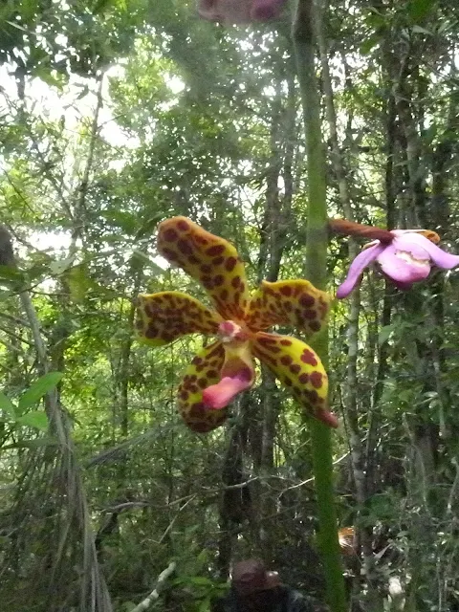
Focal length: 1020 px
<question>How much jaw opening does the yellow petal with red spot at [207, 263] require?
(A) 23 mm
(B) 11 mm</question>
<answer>B</answer>
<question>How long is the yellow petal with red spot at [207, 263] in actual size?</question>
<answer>27 mm</answer>
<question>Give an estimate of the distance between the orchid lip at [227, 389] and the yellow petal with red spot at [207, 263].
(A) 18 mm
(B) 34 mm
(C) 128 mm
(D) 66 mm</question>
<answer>B</answer>
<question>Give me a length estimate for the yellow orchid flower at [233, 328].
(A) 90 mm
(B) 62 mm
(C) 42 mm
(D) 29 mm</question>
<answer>B</answer>
